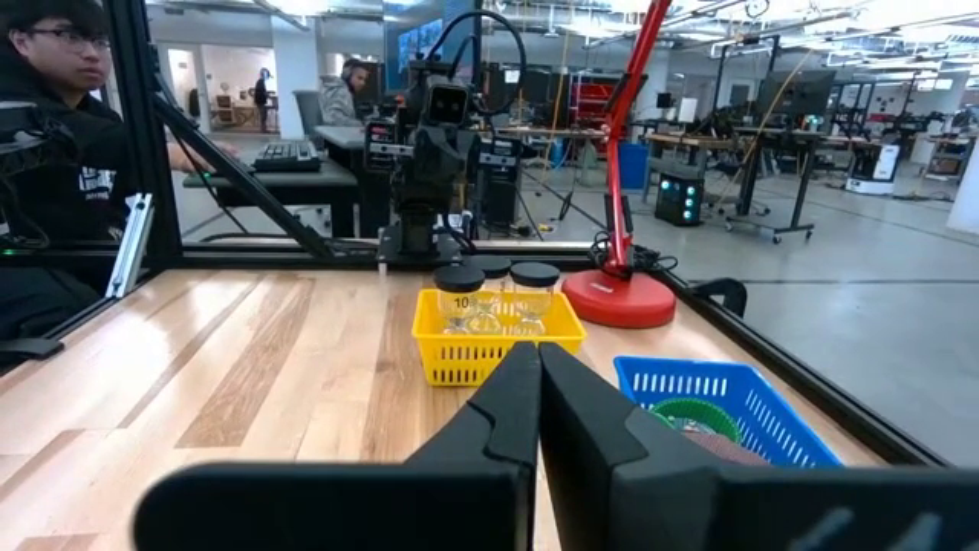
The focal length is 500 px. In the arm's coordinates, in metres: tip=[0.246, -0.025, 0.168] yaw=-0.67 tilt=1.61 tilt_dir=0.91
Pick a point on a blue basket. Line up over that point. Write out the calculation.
Blue basket: at (658, 380)
Spot straight below the gripper: below the image
Offset right in the image ≈ 0.132 m
Offset up in the image ≈ 0.259 m
Image right, in the arm's axes = (cos(yaw), sin(yaw)) = (cos(-0.67), sin(-0.67)) = (0.784, -0.621)
Image up, in the arm's axes = (-sin(yaw), cos(yaw)) = (0.621, 0.784)
Move = offset right × image right + offset up × image up = 0.132 × (0.784, -0.621) + 0.259 × (0.621, 0.784) = (0.264, 0.121) m
Goal = tip + move = (0.246, -0.025) + (0.264, 0.121) = (0.510, 0.096) m
Length of the move = √(0.264² + 0.121²) = 0.290 m
Lined up before the move (within 0.02 m)? 0.290 ≥ 0.02, so no
